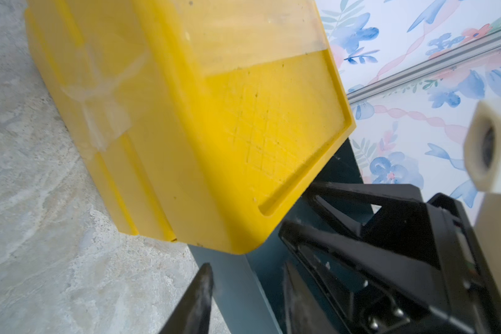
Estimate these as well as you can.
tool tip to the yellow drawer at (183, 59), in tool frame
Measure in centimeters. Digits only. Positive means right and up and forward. [-2, 8, 2]
